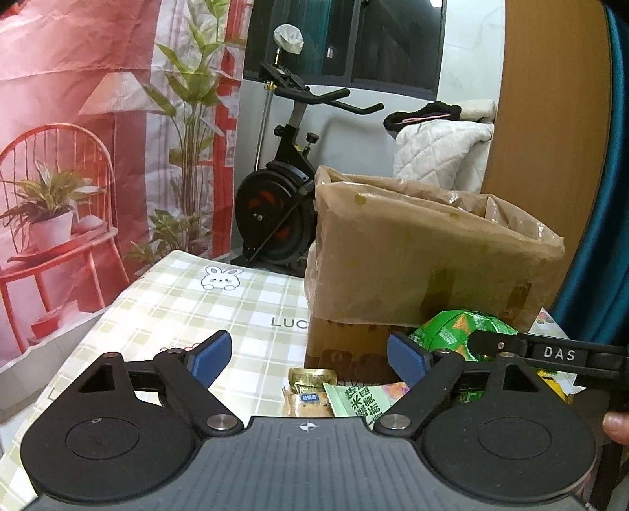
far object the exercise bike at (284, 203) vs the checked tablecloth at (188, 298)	The exercise bike.
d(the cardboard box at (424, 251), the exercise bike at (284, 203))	42.4 inches.
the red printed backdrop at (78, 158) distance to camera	22.1 inches.
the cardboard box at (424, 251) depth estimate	10.3 inches.
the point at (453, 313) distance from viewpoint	10.0 inches.
